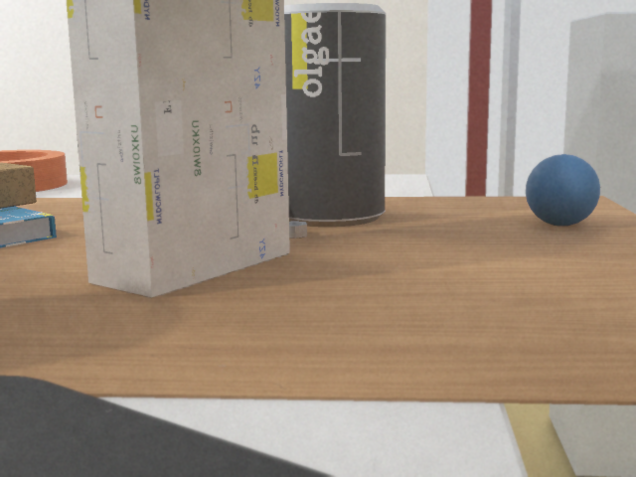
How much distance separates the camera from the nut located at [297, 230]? 41.2 cm
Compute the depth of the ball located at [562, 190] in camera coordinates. 41.3 cm
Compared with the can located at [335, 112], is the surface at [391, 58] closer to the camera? no
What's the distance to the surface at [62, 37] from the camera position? 93.8 cm
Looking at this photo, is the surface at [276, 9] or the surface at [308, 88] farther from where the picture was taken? the surface at [308, 88]
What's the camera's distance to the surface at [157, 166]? 30.2 cm
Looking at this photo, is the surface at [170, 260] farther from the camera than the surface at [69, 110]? no
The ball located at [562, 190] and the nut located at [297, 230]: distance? 14.2 cm
